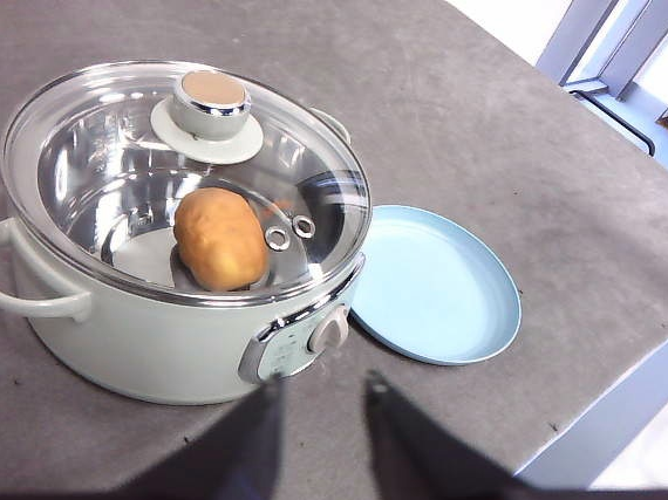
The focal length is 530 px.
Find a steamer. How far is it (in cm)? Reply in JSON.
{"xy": [164, 338], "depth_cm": 30.8}
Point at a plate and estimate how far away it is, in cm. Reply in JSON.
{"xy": [440, 287], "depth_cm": 54.4}
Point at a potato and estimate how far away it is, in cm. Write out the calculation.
Position in the image: (220, 240)
Opposite edges: (176, 250), (262, 228)
Span in pixels = sqrt((262 - 176)**2 + (250 - 228)**2) = 89 px
Physical span ~ 6.3 cm
Distance from the camera = focal length * physical span / span in pixels = 530 * 6.3 / 89 = 37.5 cm
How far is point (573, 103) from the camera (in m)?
0.96
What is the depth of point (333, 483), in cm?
38.7
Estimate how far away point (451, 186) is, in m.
0.68
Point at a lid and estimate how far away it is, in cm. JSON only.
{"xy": [195, 152], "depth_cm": 32.4}
